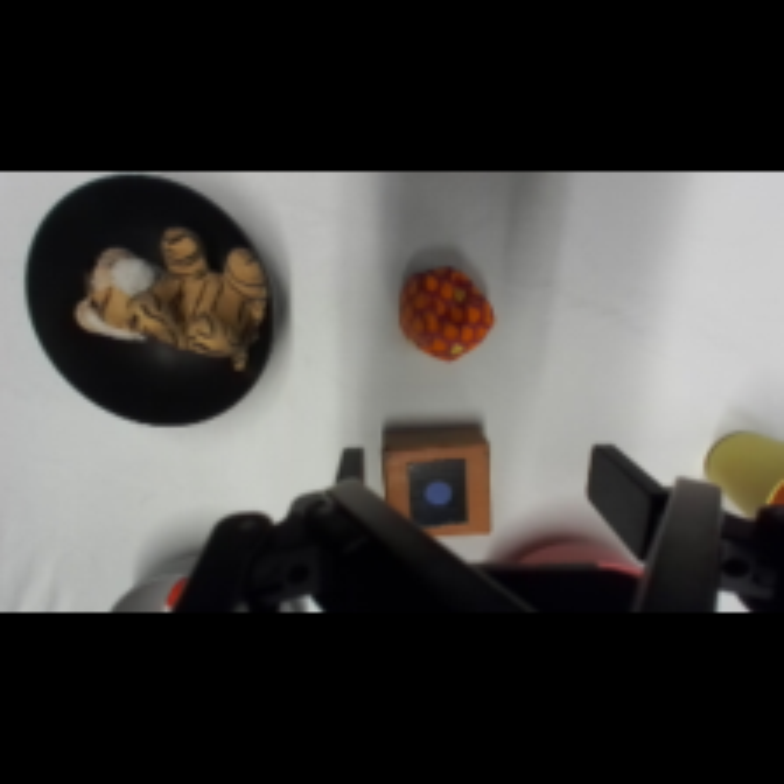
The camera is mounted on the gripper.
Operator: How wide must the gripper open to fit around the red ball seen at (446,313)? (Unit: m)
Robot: 0.068 meters
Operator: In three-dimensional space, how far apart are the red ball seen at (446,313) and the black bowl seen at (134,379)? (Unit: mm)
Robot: 258 millimeters
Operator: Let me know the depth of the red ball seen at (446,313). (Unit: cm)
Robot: 31.2 centimeters
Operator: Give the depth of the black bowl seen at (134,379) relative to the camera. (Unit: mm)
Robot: 347 millimeters
